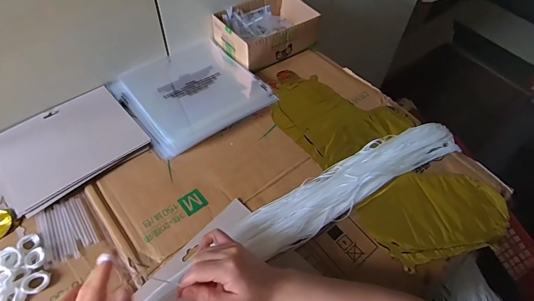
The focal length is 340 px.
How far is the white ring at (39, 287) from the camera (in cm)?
40.6
